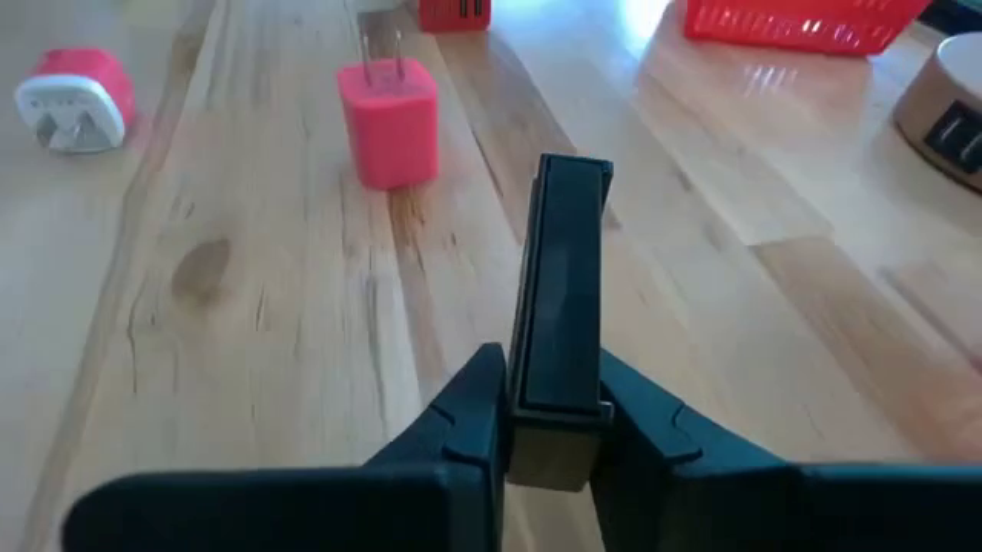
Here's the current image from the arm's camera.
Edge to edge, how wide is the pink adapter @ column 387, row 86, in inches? 1.3in
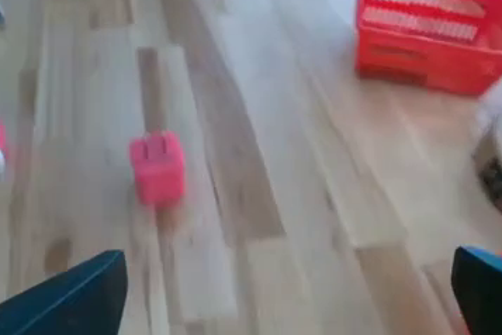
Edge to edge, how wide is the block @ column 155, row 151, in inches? 1.3in
